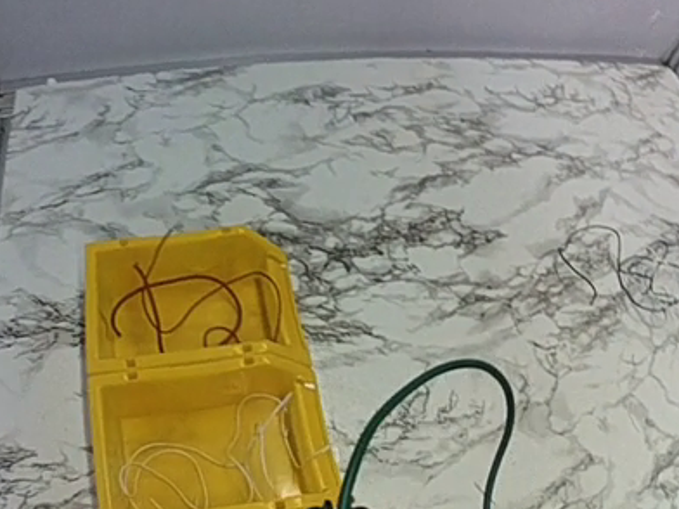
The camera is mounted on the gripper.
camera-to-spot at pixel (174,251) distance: 0.486 m.
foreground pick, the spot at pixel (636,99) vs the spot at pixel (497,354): The spot at pixel (497,354).
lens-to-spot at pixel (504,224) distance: 0.653 m.
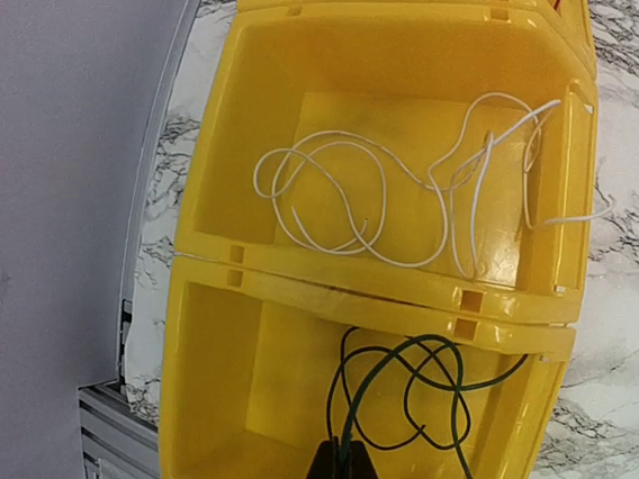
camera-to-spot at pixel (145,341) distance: 0.263 m.
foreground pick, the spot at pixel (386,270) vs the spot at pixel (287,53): The spot at pixel (386,270).
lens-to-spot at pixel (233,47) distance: 0.161 m.
